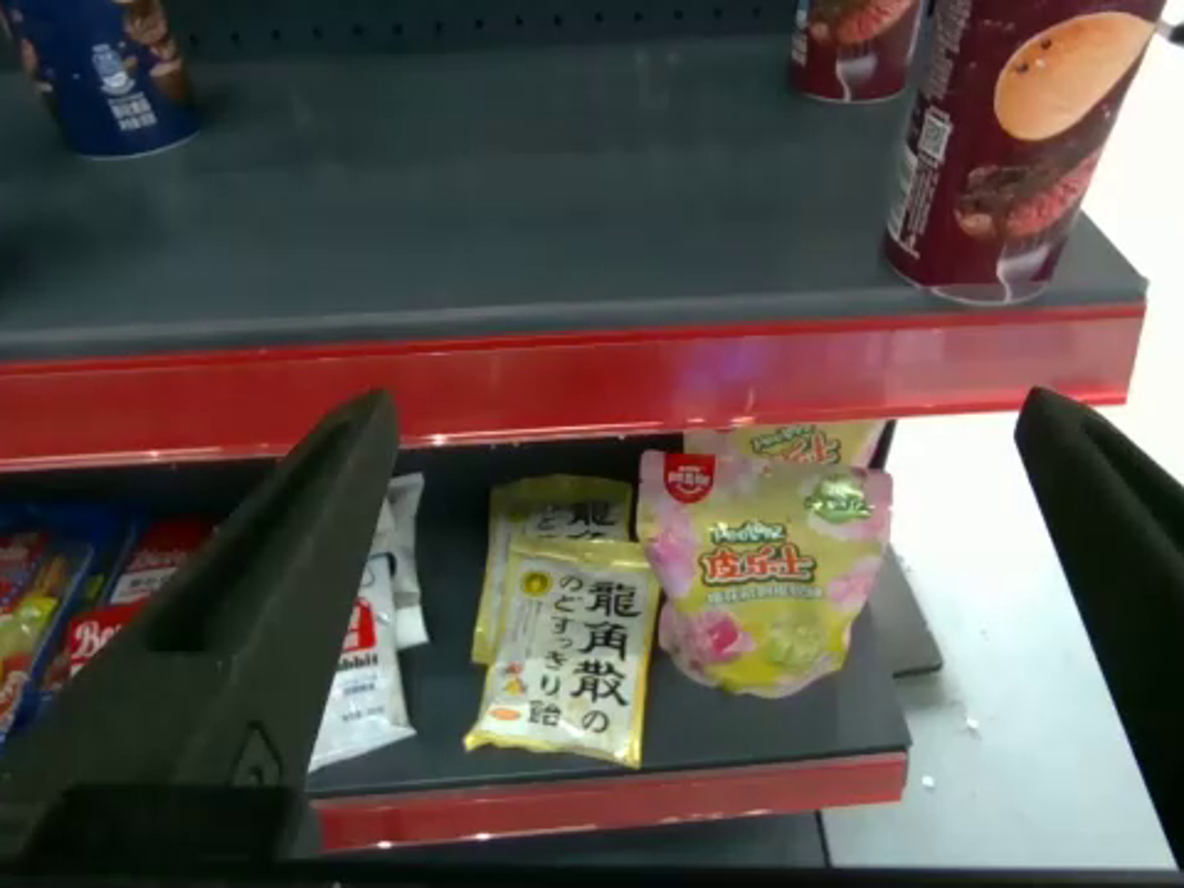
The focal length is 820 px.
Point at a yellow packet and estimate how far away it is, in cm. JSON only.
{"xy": [571, 669], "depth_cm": 65.6}
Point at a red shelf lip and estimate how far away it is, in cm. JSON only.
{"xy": [196, 405], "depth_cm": 30.0}
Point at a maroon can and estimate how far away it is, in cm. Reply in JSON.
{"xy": [1034, 60], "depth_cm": 25.1}
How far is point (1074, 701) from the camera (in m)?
1.207
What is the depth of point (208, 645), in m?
0.080
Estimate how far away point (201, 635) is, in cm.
8.1
